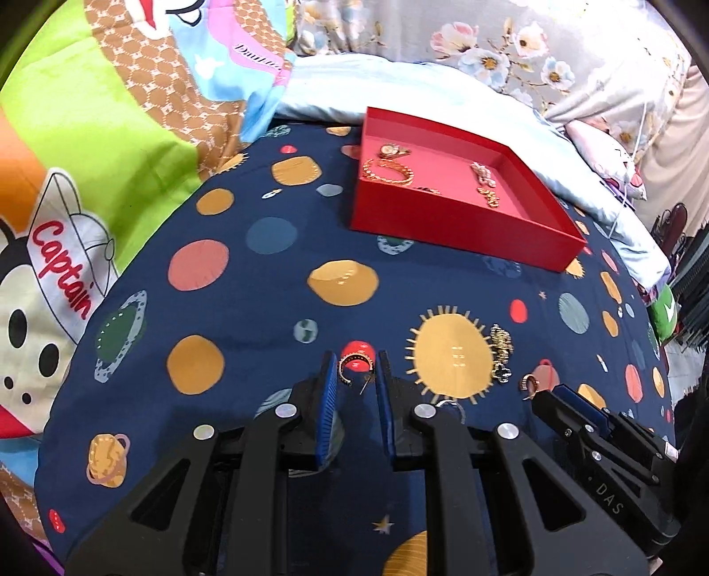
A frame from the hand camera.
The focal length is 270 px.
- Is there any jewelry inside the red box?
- Yes, there are some gold-coloured pieces of jewelry in it.
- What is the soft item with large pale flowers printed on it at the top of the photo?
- It looks like a pillow or other piece of bedding with a floral print.
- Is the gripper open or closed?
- The gripper is partly open, with a gap between its two fingers.
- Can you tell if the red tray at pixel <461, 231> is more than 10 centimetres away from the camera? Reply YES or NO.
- YES
